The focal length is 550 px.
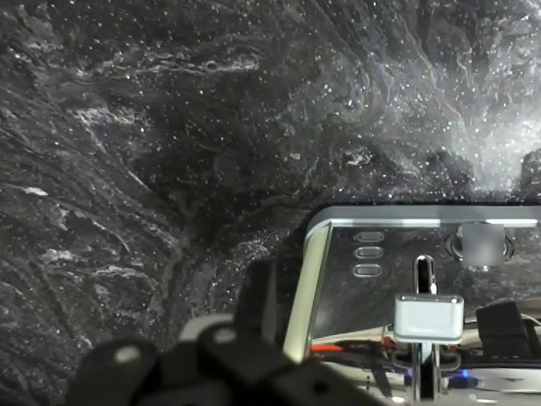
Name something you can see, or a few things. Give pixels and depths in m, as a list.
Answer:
- lever [429, 320]: 0.250 m

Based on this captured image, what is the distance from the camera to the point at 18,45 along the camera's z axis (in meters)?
0.366

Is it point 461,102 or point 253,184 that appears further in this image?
point 253,184

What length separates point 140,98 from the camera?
362mm

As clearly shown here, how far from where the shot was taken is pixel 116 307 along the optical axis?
1.475 feet

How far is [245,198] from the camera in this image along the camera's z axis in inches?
14.90

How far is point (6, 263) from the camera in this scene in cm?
45.2

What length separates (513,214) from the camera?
32.9 cm

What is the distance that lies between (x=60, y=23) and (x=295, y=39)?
146 millimetres

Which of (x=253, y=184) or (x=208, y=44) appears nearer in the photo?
(x=208, y=44)

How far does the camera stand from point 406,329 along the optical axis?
254 millimetres

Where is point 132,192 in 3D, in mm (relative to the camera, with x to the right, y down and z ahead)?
(-96, -7, 396)

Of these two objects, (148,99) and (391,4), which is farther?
(148,99)

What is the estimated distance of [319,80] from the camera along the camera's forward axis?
33.4 centimetres

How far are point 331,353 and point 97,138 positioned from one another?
0.221 m

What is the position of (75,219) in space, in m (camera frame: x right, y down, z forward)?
(-0.142, 0.013, 0.417)

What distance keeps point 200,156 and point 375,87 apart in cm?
12.3

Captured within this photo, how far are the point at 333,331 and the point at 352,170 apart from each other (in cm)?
12.0
